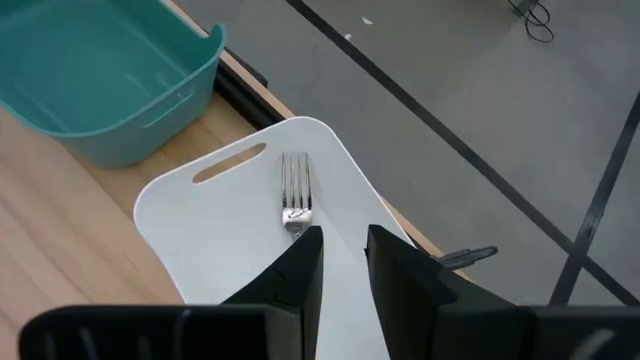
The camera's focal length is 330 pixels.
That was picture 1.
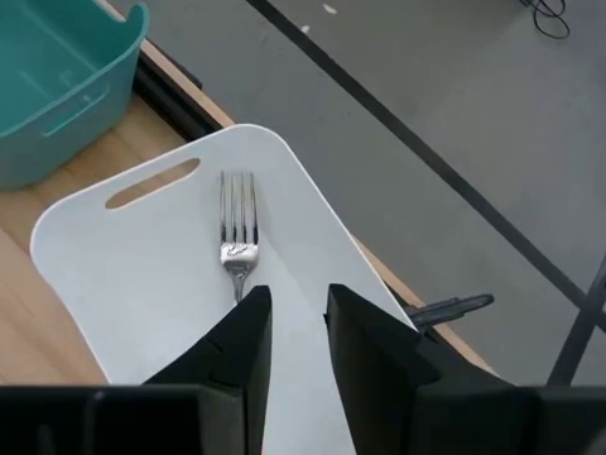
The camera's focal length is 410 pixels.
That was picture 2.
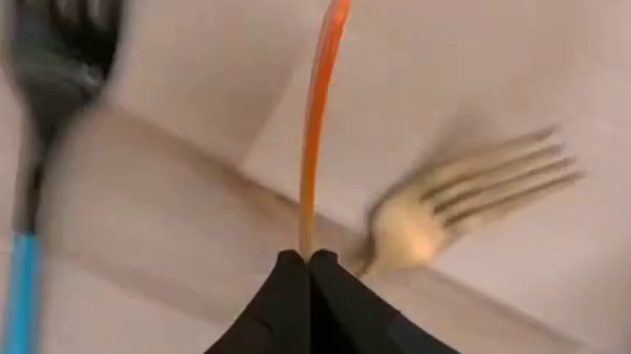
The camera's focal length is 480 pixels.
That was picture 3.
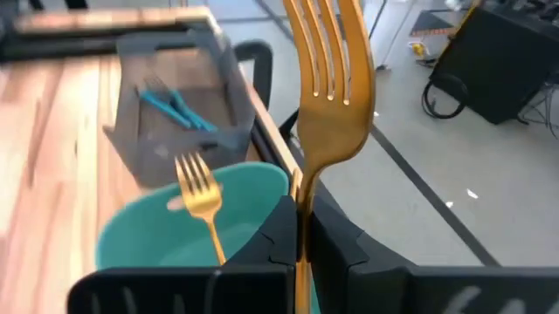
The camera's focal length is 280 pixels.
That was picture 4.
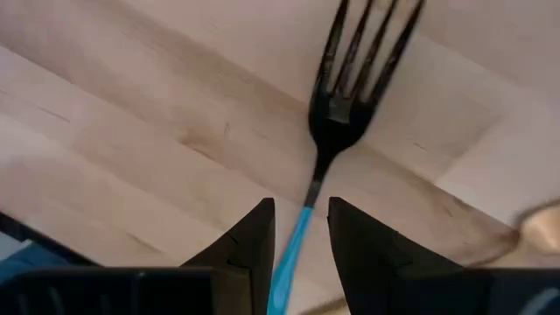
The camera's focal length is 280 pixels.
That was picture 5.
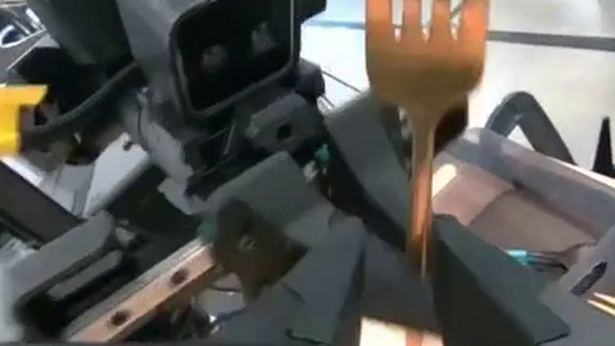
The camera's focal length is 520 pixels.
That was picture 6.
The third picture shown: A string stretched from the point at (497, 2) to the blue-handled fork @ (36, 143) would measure 0.1 m.
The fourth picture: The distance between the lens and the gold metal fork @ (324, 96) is 0.1 m.
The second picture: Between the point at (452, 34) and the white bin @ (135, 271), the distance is 1.9 m.
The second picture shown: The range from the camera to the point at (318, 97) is 1.4 m.
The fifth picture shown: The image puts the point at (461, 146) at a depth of 0.1 m.
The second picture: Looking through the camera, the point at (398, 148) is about 1.5 m away.
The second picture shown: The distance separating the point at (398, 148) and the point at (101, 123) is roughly 1.3 m.
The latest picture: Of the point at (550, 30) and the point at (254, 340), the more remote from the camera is the point at (550, 30).
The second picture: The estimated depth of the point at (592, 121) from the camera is 1.9 m.
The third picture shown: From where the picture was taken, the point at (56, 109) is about 0.1 m away.
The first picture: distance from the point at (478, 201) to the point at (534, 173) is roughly 0.4 m
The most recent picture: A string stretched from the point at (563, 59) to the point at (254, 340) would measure 2.1 m.
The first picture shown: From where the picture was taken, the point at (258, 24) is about 1.4 m away.
